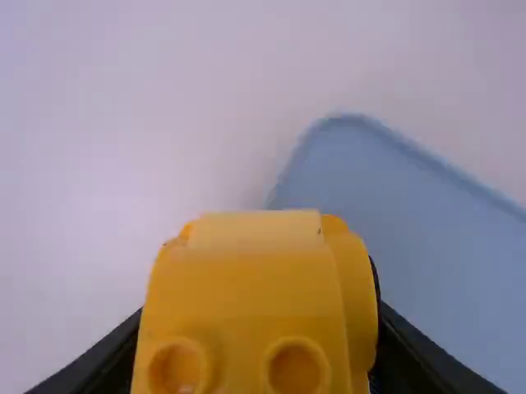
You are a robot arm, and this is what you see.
distance, fingertips to the blue tray @ (427, 239): 0.151 metres.
